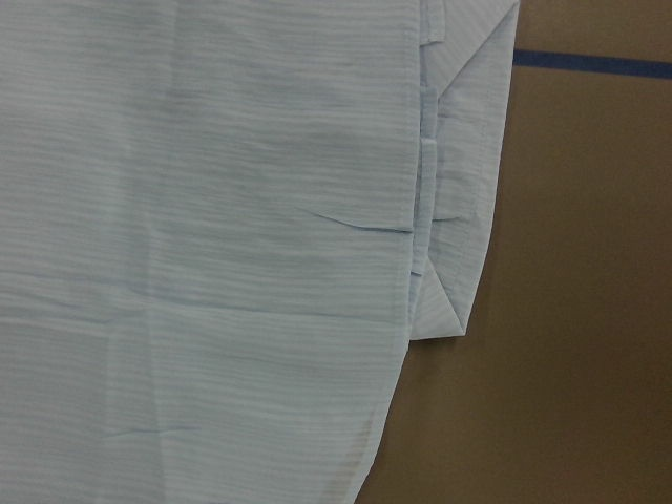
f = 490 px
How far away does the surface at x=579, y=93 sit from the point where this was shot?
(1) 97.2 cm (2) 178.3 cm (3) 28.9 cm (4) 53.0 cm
3

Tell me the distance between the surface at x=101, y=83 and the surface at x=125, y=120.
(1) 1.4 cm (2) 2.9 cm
2

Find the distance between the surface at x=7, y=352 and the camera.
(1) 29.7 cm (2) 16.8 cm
1

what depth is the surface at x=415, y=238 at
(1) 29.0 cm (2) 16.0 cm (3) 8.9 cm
1

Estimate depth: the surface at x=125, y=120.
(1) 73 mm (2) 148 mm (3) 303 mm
3

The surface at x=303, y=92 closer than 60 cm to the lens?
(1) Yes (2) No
1

